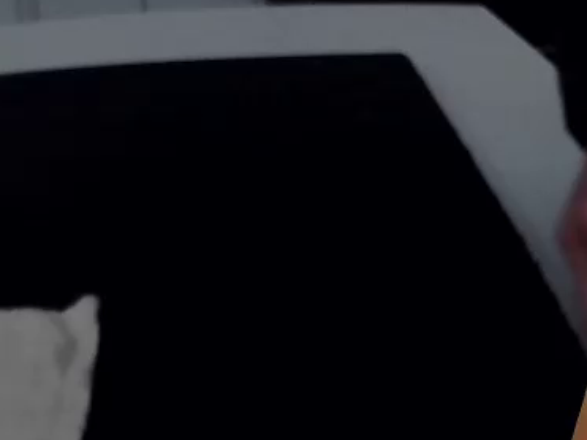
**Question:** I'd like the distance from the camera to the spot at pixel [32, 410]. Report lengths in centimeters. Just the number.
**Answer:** 39.2

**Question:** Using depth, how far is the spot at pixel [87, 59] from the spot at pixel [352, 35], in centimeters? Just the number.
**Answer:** 30.0

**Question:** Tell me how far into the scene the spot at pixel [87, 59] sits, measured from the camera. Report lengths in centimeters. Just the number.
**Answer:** 92.0

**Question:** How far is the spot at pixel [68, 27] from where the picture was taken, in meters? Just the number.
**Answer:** 1.044

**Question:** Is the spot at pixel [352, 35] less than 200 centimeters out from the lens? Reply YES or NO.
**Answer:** YES

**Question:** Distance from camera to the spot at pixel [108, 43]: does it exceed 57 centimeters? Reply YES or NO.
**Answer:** YES

